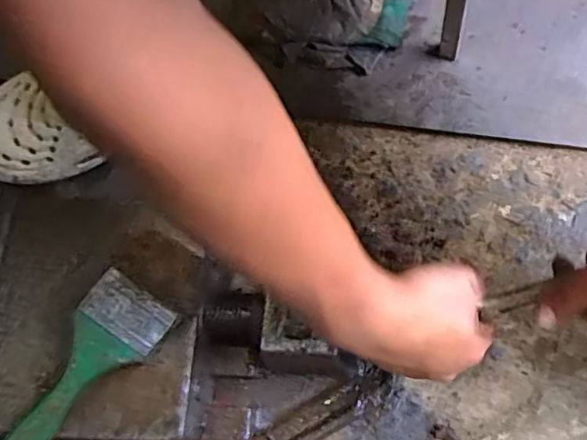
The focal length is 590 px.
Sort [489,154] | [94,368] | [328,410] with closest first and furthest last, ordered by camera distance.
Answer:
1. [94,368]
2. [328,410]
3. [489,154]

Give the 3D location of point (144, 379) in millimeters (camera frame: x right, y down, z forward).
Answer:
(-103, 112, 427)

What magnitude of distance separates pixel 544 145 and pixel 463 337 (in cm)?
27.9

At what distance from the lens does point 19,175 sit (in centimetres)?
61.2

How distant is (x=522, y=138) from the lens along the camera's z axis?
22.34 inches

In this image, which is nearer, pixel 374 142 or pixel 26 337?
pixel 26 337

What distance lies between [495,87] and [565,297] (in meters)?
0.293

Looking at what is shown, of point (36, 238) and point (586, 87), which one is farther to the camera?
point (586, 87)

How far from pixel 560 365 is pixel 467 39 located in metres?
0.344

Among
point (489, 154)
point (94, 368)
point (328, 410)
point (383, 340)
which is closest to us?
point (383, 340)

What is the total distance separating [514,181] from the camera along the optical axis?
558 millimetres

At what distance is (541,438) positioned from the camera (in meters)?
0.467

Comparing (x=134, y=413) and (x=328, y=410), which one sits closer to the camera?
(x=134, y=413)

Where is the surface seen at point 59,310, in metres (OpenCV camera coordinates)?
(-0.171, 0.067, 0.456)

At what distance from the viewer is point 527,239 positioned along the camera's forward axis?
1.766ft

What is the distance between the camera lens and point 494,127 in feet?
1.886

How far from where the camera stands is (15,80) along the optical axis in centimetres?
63.2

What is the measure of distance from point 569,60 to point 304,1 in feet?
0.935

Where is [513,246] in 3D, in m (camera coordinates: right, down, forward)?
(0.210, 0.025, 0.538)

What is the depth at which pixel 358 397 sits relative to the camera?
1.587 ft

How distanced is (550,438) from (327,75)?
0.403 metres

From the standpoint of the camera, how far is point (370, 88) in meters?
0.608

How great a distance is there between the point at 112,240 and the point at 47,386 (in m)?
0.113
